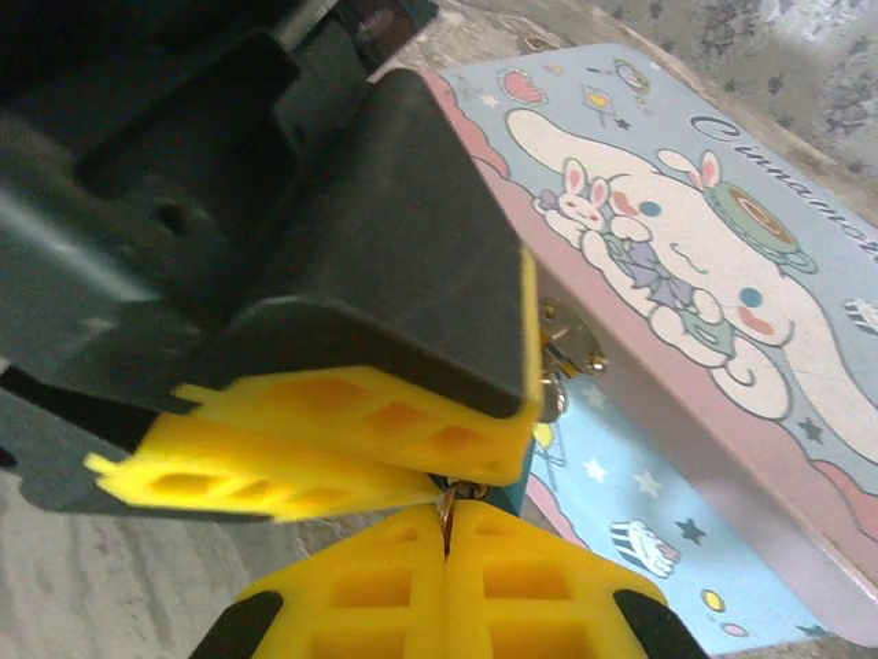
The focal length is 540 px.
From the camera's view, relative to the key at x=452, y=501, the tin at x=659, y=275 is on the right.
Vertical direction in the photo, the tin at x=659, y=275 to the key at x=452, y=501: down.
